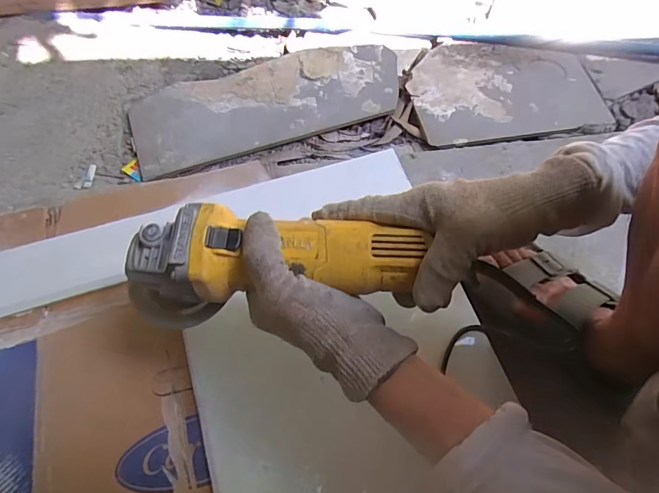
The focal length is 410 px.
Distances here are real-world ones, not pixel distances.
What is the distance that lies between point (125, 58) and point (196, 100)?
18.3cm

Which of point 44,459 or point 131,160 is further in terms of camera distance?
point 131,160

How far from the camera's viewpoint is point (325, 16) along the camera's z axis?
2.601 feet

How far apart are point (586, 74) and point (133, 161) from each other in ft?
2.610

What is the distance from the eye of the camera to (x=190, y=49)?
75.7cm

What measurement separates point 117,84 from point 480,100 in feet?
2.033

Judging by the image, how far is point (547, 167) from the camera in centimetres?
29.3

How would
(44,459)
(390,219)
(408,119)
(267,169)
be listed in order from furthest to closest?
1. (408,119)
2. (267,169)
3. (44,459)
4. (390,219)

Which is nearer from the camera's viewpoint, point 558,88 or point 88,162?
point 88,162

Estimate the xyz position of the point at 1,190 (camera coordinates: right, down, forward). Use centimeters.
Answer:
(-47.8, -8.2, 60.2)

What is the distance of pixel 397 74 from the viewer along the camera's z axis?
2.365 feet

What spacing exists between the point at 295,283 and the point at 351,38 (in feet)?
2.071

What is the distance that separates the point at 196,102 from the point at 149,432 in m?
0.493

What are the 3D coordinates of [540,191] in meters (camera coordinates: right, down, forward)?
(0.143, -0.038, 0.281)

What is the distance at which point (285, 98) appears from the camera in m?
0.689

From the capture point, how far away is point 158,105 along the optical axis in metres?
0.672

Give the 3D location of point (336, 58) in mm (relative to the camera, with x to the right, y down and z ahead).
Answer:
(13, -326, 717)

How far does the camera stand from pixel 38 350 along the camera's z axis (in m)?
0.480

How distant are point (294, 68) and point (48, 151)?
414 millimetres

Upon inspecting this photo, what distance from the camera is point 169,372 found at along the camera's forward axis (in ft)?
1.591

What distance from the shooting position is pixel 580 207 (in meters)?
0.298

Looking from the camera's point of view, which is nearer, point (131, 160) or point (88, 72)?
point (131, 160)

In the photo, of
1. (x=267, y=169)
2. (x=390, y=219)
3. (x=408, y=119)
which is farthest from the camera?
(x=408, y=119)
